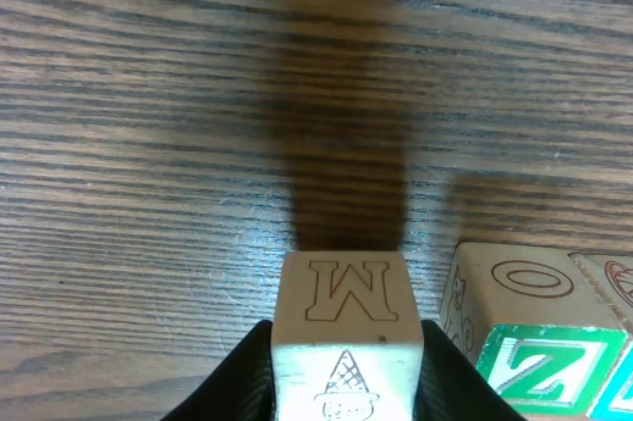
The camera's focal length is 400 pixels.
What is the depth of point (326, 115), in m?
0.093
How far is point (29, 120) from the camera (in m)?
0.095
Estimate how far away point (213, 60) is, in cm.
8.7
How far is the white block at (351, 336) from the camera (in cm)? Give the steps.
Actual span ~ 3.0 cm
Endpoints: (273, 336), (422, 336)
Apparent span = 422 - 273 = 149 px
Distance = focal length * actual span / apparent span = 400 * 3.0 / 149 = 8.1 cm
